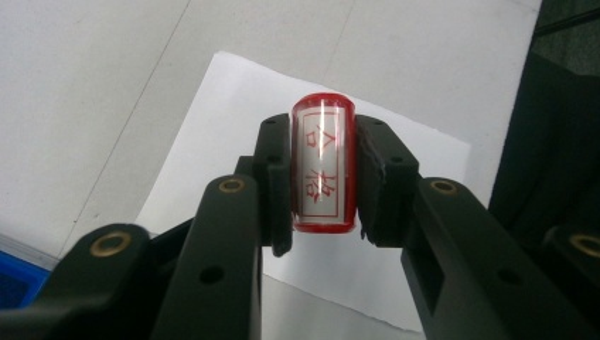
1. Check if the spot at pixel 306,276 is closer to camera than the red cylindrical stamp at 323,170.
No.
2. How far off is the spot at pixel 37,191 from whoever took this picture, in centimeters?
16.0 cm.
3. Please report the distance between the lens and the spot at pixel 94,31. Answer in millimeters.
176 mm.
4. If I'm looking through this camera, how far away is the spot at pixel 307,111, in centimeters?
10.4 cm.
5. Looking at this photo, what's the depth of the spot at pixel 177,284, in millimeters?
52 mm.
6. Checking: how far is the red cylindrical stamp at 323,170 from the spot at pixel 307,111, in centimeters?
2.1 cm.
